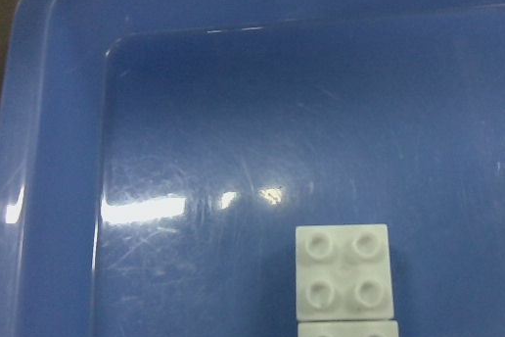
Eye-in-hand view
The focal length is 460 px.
- Give me the depth of the block at pixel (344, 264).
- Somewhere near 15.5 cm.
- Please check if the block at pixel (344, 264)'s width goes beyond 1 cm. (yes/no)
- yes
- How far away does the blue tray sit from the point where this was shot?
- The blue tray sits about 19.8 cm away.
